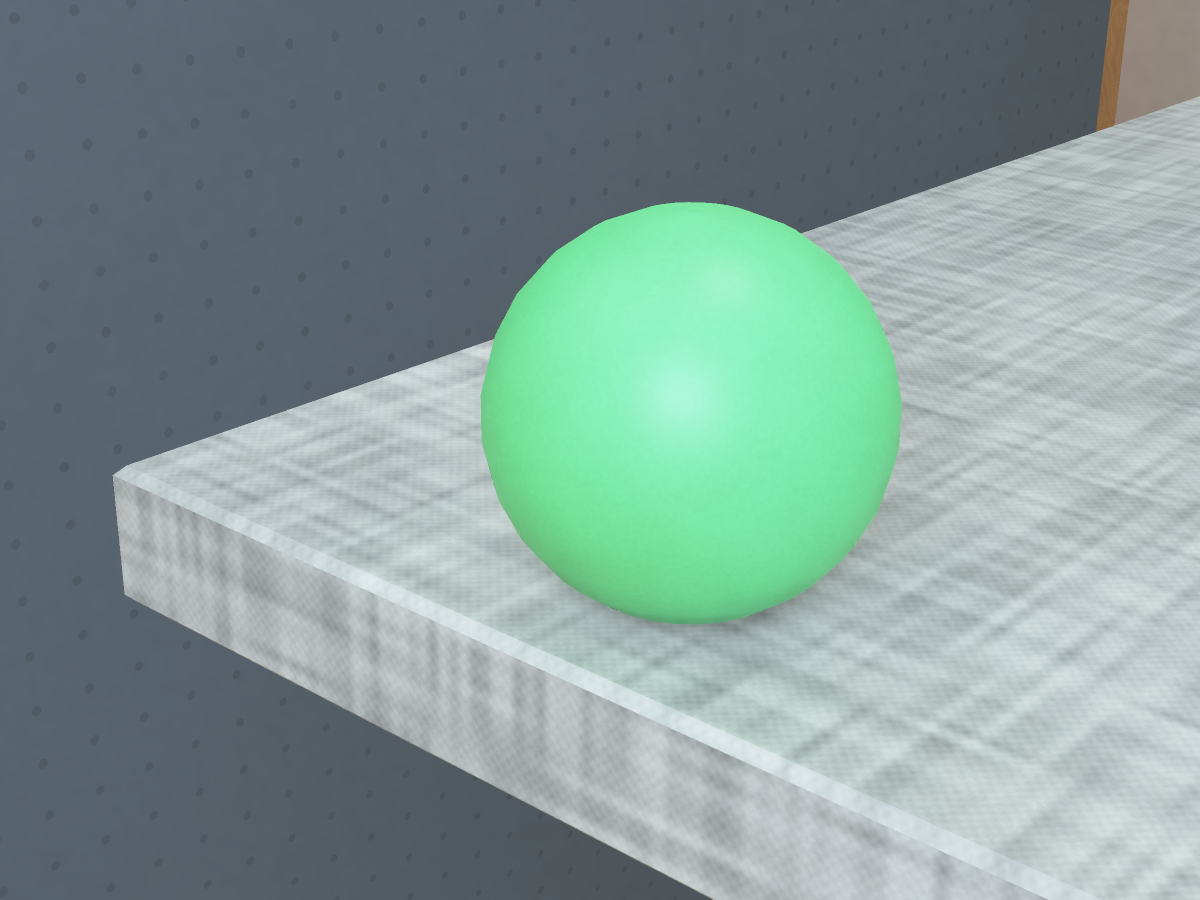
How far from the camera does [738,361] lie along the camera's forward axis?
0.260m

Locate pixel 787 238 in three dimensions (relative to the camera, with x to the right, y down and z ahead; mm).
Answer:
(28, -32, 278)

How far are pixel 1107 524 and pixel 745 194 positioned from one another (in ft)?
2.118

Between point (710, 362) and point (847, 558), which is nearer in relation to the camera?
point (710, 362)

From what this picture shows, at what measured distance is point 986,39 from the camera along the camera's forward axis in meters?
1.110

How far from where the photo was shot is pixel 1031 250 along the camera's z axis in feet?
1.638

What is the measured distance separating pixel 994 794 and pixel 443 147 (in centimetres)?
57.6

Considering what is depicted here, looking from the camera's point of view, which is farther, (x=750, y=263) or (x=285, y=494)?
(x=285, y=494)

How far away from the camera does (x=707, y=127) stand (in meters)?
0.923

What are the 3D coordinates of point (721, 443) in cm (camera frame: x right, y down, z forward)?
(1.7, -0.1, 26.0)

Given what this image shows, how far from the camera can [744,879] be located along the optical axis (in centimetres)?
27.0

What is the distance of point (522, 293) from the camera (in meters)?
0.284

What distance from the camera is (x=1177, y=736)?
267mm

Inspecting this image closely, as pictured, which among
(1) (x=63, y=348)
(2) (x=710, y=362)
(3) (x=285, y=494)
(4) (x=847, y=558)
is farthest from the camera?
(1) (x=63, y=348)

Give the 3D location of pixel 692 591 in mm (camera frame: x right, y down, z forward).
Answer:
(14, 21, 273)

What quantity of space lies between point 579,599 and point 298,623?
0.056 m

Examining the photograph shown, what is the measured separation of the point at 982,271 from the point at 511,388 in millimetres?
239

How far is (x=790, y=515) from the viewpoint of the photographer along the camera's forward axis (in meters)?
0.266

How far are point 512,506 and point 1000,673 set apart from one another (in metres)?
0.080

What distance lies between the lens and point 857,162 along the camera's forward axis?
1037mm

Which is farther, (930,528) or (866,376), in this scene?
(930,528)

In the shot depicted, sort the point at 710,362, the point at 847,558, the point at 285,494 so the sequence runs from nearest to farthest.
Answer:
the point at 710,362, the point at 847,558, the point at 285,494

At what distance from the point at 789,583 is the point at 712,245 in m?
0.052
